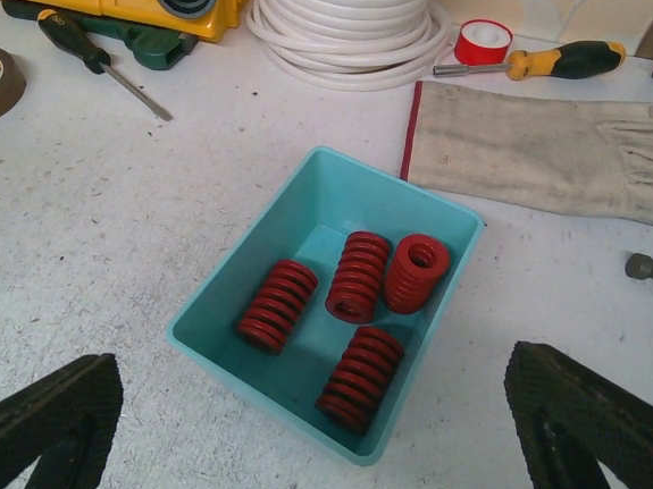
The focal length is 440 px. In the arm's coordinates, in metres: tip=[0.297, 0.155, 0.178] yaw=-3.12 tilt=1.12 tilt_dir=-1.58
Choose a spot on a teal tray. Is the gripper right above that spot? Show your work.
Teal tray: at (240, 245)
Where the gripper would land: (295, 476)
Error right in the image ≈ -0.031 m
Error up in the image ≈ 0.096 m
Image right, in the arm's axes = (cos(yaw), sin(yaw)) = (cos(-3.12), sin(-3.12)) = (-1.000, -0.022)
Image up, in the arm's axes = (-sin(yaw), cos(yaw)) = (0.022, -1.000)
Move = error right * image right + error up * image up = -0.031 * (-1.000, -0.022) + 0.096 * (0.022, -1.000) = (0.033, -0.095) m
New position = tip + move = (0.297, 0.155) + (0.033, -0.095) = (0.330, 0.060) m
Distance to move = sqrt(0.033^2 + (-0.095)^2) = 0.101 m
Lined up (within 0.02 m)? 0.101 >= 0.02, so no
